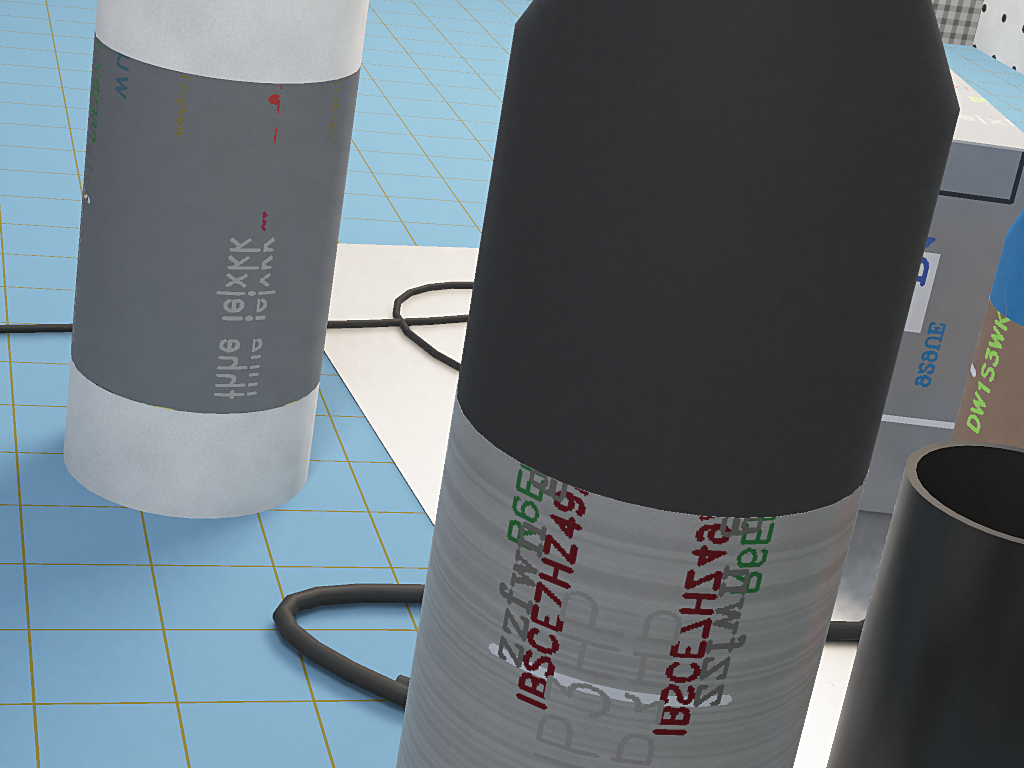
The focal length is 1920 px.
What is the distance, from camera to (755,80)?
0.337 meters

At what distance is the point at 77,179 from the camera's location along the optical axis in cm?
97.4

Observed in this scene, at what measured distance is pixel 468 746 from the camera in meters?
0.401

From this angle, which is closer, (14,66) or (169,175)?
(169,175)

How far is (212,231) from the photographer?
62.1 cm

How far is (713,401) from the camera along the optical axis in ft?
1.172

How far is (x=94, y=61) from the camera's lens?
0.628 meters

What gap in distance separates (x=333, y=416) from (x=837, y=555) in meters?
0.390

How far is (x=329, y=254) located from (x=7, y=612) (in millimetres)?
162

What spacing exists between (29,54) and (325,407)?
0.513 meters

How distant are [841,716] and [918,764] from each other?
0.116 feet

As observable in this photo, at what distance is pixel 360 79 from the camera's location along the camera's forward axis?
1.247m

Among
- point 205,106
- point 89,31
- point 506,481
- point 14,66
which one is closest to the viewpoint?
point 506,481

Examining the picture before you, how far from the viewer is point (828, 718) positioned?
0.605 metres

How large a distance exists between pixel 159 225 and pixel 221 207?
0.022 m

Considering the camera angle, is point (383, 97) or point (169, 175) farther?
point (383, 97)

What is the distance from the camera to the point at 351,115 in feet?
2.110

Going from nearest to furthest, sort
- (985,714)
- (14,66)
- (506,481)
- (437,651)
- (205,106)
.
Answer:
1. (506,481)
2. (437,651)
3. (985,714)
4. (205,106)
5. (14,66)

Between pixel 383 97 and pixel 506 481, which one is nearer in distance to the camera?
pixel 506 481

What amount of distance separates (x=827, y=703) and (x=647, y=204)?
30.9 cm

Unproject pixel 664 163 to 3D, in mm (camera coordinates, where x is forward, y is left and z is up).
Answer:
(342, -27, 39)

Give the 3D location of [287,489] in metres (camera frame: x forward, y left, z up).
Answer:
(0.682, 0.080, -0.037)

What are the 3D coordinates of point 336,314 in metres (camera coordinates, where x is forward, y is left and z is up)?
(0.856, 0.078, 0.031)
